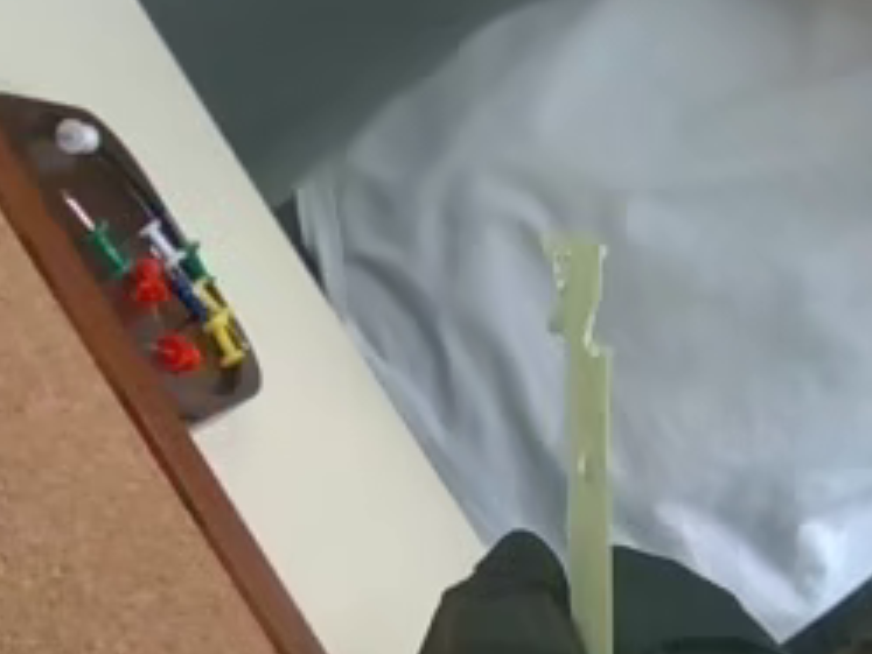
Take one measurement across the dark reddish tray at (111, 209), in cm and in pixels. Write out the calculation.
Actual size ≈ 9.1 cm
Edge pixels: (39, 98), (236, 399)
Apparent size = √((236 − 39)² + (399 − 98)²) = 360 px
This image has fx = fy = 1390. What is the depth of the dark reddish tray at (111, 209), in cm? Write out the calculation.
Depth = focal length × actual size / apparent size = 1390 × 9.1 / 360 = 35.1 cm
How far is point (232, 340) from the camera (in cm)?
37.7
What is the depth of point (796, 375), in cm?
67.2
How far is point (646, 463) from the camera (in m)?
0.69
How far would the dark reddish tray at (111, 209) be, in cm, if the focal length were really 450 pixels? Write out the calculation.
Depth = focal length × actual size / apparent size = 450 × 9.1 / 360 = 11.4 cm
